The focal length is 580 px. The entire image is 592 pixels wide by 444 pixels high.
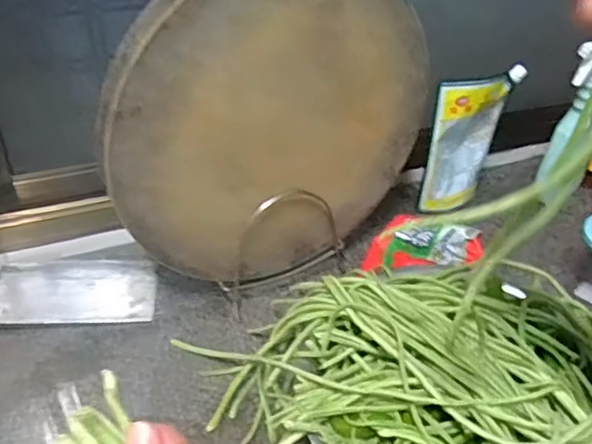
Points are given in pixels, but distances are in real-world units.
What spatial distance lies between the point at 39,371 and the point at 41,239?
210 mm

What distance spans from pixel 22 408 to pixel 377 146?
49.0cm

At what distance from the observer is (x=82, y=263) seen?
2.534ft

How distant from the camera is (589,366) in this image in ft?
1.804

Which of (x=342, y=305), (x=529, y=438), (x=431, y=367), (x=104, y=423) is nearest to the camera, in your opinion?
(x=104, y=423)

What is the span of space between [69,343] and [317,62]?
0.422 metres

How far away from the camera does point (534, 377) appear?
49.7 centimetres

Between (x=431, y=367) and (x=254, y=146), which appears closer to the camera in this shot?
(x=431, y=367)

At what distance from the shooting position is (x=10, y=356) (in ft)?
2.160

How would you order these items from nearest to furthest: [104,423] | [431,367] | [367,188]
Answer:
[104,423]
[431,367]
[367,188]

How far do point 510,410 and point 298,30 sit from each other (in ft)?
1.289

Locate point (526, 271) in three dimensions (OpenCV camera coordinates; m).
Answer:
(0.265, 0.056, 0.674)

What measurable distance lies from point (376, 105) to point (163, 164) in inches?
9.93

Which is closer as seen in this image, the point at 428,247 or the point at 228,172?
the point at 228,172

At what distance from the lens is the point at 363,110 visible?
2.186ft

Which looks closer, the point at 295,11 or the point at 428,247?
the point at 295,11

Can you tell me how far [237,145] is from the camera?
607mm

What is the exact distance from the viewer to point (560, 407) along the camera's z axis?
48.6 centimetres

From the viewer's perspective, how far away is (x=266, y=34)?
21.82 inches

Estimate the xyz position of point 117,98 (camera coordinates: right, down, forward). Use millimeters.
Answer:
(-158, -109, 517)

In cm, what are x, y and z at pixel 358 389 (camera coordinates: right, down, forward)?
(5.4, 14.4, 50.4)

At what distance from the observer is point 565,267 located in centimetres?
84.0
